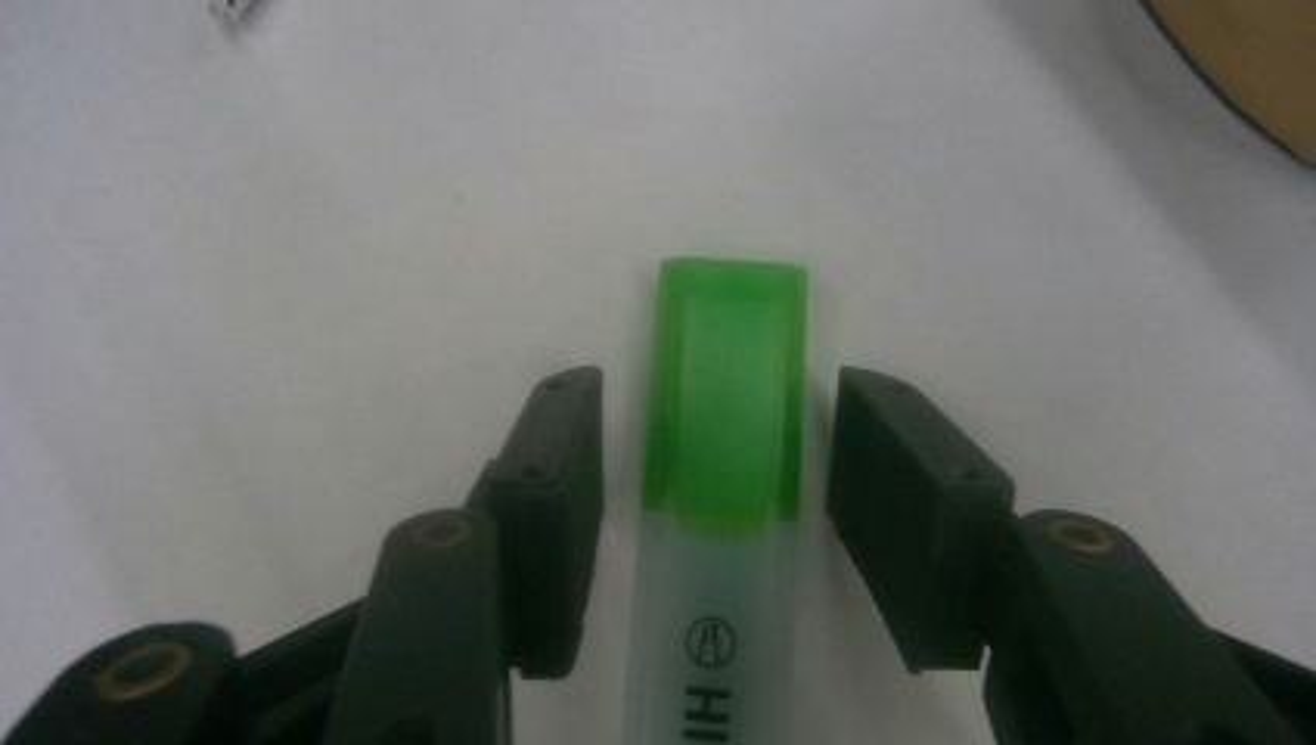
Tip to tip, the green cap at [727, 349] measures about 4.1 cm.
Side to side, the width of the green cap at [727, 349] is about 2.3 cm.
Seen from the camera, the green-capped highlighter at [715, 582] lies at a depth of 10.0 cm.
